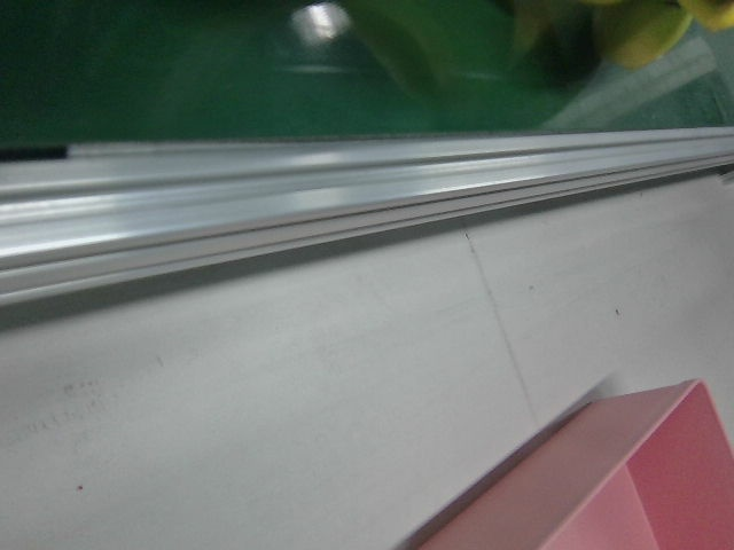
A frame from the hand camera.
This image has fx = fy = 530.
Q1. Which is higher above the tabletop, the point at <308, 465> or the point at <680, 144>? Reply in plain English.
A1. The point at <680, 144> is higher.

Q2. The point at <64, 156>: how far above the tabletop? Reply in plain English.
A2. It's 20.0 centimeters up.

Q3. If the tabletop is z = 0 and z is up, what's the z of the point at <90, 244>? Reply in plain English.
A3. Its height is 19.8 centimeters.

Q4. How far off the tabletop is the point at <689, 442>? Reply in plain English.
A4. It's 7.1 centimeters up.

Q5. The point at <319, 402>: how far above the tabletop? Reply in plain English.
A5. Its height is 0.0 centimeters.

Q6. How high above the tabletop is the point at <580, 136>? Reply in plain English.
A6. Its height is 19.7 centimeters.

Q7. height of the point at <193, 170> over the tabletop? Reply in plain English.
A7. Its height is 19.9 centimeters.

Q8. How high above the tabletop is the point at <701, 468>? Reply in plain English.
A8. It's 7.2 centimeters up.

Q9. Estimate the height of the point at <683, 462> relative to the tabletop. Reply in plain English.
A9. It's 5.9 centimeters up.

